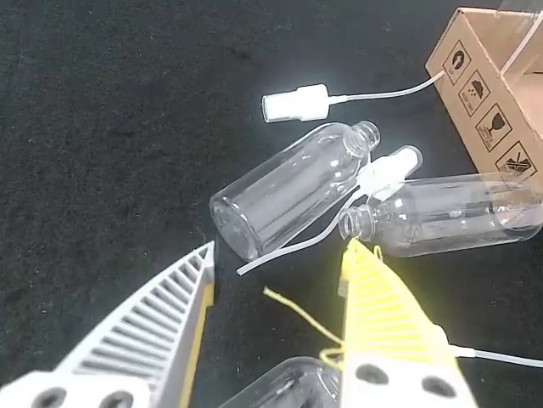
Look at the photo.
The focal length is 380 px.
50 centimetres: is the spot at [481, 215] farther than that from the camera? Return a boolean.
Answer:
false
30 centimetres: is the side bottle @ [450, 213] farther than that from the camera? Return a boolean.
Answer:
false
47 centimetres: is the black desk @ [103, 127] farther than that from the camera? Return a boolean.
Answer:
false
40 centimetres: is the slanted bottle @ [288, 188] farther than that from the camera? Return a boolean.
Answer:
false
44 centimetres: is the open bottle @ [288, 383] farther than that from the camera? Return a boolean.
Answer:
false
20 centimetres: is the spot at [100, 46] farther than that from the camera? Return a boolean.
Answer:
true
